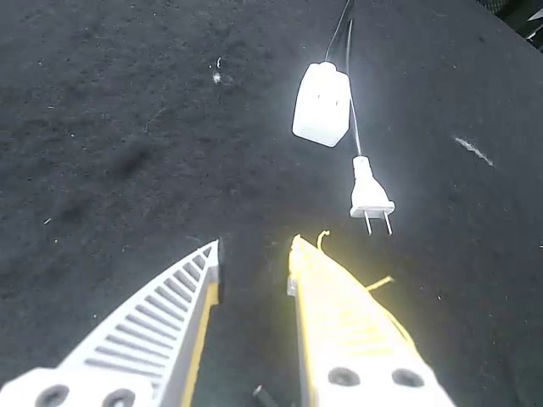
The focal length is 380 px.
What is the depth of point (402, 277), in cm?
21.9
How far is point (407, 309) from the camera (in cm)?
21.2
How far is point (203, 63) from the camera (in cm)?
24.9
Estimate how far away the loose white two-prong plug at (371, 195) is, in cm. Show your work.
True size ≈ 2.0 cm
Endpoints: (351, 194), (387, 196)
Size in pixels = √((387 − 351)² + (196 − 194)²) = 36 px
Depth = focal length × true size ÷ size in pixels = 380 × 2.0 ÷ 36 = 21.1 cm
